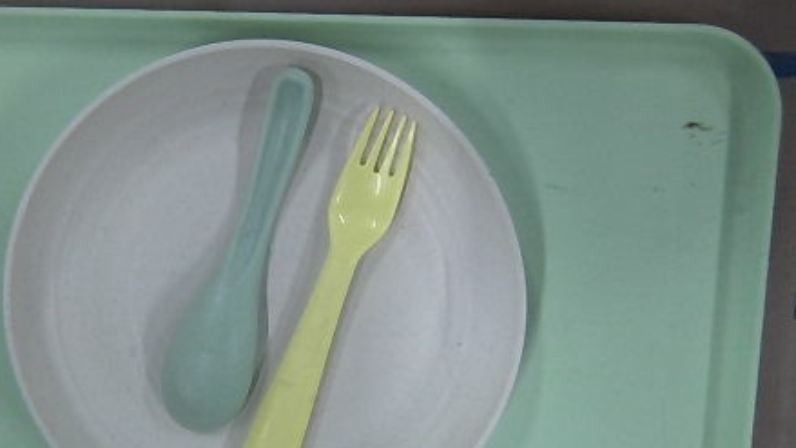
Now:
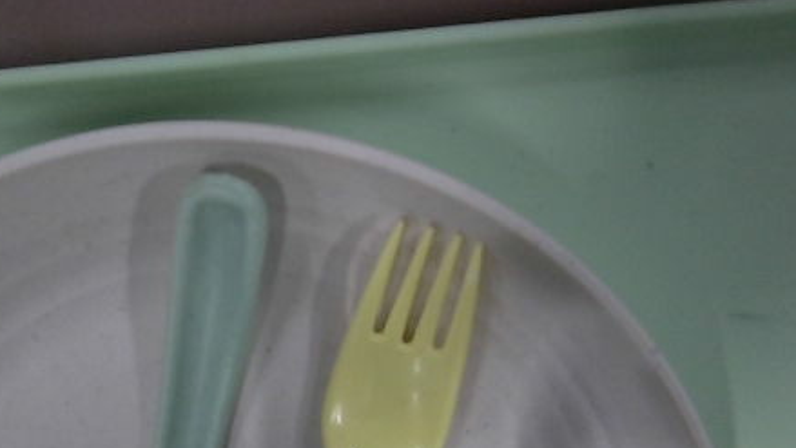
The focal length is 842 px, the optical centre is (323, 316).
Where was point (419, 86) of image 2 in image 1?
[398, 45]
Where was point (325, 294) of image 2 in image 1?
[338, 144]
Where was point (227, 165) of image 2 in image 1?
[299, 66]
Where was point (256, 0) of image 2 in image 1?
out of view
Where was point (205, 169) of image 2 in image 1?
[289, 65]
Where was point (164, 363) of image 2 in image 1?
[251, 169]
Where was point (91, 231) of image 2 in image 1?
[226, 95]
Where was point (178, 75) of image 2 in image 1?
[279, 24]
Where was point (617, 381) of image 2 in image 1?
[480, 204]
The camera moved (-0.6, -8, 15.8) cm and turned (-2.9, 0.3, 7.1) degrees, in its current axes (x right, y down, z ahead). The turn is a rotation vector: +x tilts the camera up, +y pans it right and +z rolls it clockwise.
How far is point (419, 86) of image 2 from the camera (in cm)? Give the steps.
Match in image 1: (398, 45)
Lens distortion: small
Without the rotation = (398, 45) rotated by (2.9, -0.3, -7.1) degrees = (358, -10)
Shift in y = -10 - 86 = -96 px
Pixels from centre = -10 - 316 = -326 px
Depth = (focal length * move down - pixels from centre * move ahead) / shift = (842 * (-8) - (-326) * 15.8) / (-96) = (-6736 - (-5150.8)) / (-96) = -1585.2 / (-96) = 16.5 cm
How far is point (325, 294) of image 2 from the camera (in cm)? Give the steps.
Match in image 1: (338, 144)
Lens distortion: small
Without the rotation = (338, 144) rotated by (2.9, -0.3, -7.1) degrees = (309, 99)
Shift in y = 99 - 294 = -195 px
Pixels from centre = 99 - 316 = -217 px
Depth = (focal length * move down - pixels from centre * move ahead) / shift = (842 * (-8) - (-217) * 15.8) / (-195) = (-6736 - (-3428.6)) / (-195) = -3307.4 / (-195) = 17.0 cm
